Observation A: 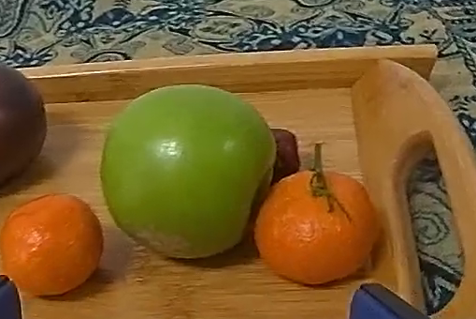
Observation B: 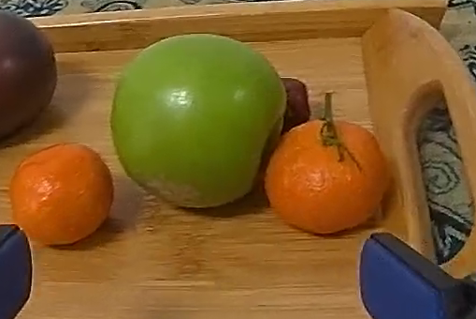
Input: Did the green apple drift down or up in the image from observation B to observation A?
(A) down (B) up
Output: A
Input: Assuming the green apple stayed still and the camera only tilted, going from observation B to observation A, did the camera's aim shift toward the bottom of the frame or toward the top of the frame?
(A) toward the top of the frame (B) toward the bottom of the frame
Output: A
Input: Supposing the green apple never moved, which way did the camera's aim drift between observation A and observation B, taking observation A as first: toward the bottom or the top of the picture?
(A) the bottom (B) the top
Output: A
